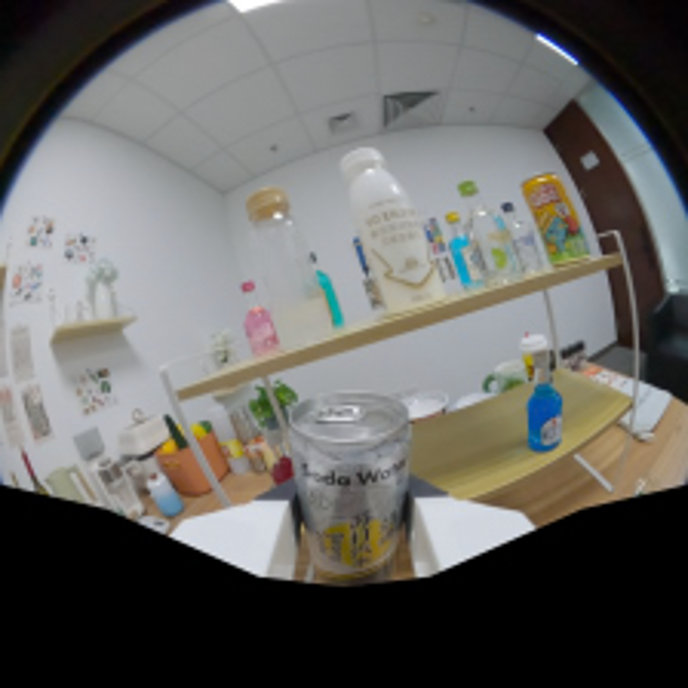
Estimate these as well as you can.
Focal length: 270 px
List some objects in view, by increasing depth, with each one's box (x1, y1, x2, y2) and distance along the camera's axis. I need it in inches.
1. clear bottle with green cap: [458, 181, 522, 286]; 7.1 in
2. white plastic bottle: [341, 147, 445, 313]; 7.2 in
3. blue bottle: [528, 350, 562, 452]; 7.4 in
4. glass bottle with cork: [246, 187, 332, 347]; 8.1 in
5. teal bottle: [310, 252, 344, 329]; 12.4 in
6. pink bottle: [243, 283, 280, 356]; 12.6 in
7. blue bottle: [147, 473, 184, 519]; 19.2 in
8. orange basket: [157, 433, 230, 498]; 22.8 in

